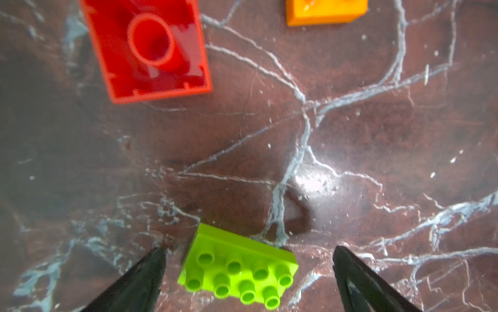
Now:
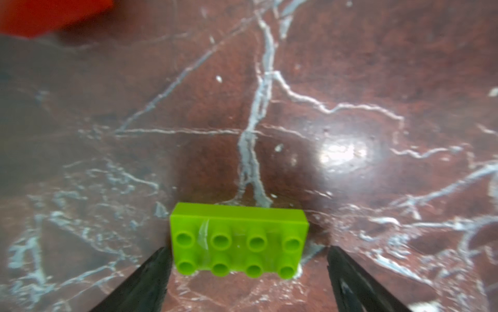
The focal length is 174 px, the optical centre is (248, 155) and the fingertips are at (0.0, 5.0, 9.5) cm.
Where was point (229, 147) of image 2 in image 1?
[265, 194]
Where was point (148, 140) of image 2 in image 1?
[203, 182]
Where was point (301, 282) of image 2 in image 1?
[299, 307]
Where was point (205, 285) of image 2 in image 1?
[216, 311]
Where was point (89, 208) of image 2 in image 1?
[129, 236]
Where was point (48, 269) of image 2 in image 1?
[58, 296]
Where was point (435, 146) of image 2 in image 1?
[399, 205]
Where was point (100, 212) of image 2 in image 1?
[139, 240]
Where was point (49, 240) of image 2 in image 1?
[74, 265]
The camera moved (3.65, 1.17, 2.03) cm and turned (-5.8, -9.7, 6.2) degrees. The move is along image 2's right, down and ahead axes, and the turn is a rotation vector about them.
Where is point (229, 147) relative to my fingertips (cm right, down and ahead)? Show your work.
Same point in image 1: (265, 194)
Lens distortion: small
With the camera's turn undone = (265, 194) rotated by (5.8, 9.7, -6.2) degrees = (298, 173)
Disparity in x = 298 - 229 = 69 px
Pixels from centre = 298 - 248 = 50 px
Depth = (focal length · move right - pixels from centre · move ahead) / disparity = (174 · 3.65 - 50 · 2.03) / 69 = (635.1 - 101.5) / 69 = 533.6 / 69 = 7.7 cm
Right of the camera = (x - centre x) · depth / focal length = (229 - 248) · 7.7 / 174 = -0.8 cm
Down from the camera = (y - centre y) · depth / focal length = (147 - 155) · 7.7 / 174 = -0.4 cm
From the fingertips = (right, down, depth) - fingertips = (-0.8, -0.4, 7.7) - (0.0, 5.0, 9.5) = (-0.8, -5.4, -1.8) cm
Is that point where the fingertips would close? no
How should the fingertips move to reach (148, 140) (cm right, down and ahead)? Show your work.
Same point in image 1: (203, 182)
Lens distortion: small
With the camera's turn undone = (203, 182) rotated by (5.8, 9.7, -6.2) degrees = (236, 167)
Disparity in x = 236 - 148 = 88 px
Pixels from centre = 236 - 248 = -12 px
Depth = (focal length · move right - pixels from centre · move ahead) / disparity = (174 · 3.65 - (-12) · 2.03) / 88 = (635.1 - (-24.36)) / 88 = 659.46 / 88 = 7.5 cm
Right of the camera = (x - centre x) · depth / focal length = (148 - 248) · 7.5 / 174 = -4.3 cm
Down from the camera = (y - centre y) · depth / focal length = (140 - 155) · 7.5 / 174 = -0.6 cm
From the fingertips = (right, down, depth) - fingertips = (-4.3, -0.6, 7.5) - (0.0, 5.0, 9.5) = (-4.3, -5.6, -2.0) cm
Is that point where the fingertips would close? no
